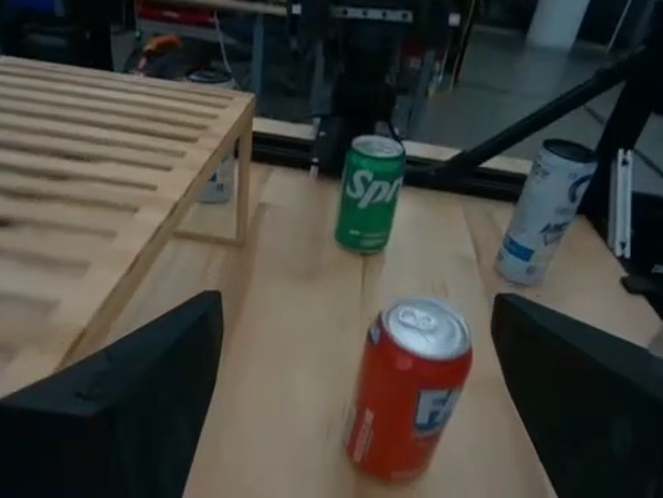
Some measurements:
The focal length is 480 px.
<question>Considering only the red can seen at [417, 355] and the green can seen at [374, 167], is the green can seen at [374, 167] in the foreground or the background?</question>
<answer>the background</answer>
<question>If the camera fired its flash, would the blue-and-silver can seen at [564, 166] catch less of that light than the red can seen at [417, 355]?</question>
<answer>yes</answer>
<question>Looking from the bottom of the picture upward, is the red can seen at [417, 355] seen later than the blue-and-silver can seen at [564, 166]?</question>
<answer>no</answer>
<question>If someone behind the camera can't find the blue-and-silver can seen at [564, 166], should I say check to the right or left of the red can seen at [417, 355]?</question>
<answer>right</answer>
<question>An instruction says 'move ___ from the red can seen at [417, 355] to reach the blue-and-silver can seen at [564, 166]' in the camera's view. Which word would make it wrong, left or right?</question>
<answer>left</answer>
